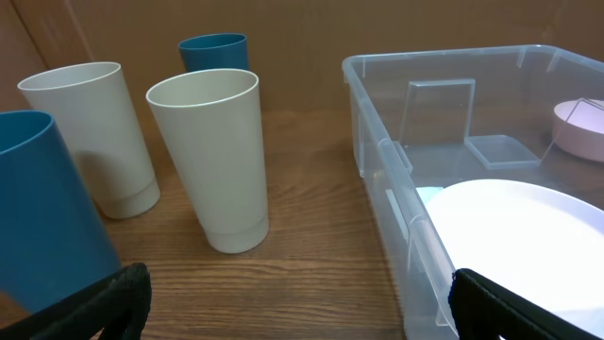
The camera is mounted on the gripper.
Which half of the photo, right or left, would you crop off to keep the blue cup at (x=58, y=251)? right
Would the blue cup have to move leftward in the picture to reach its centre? no
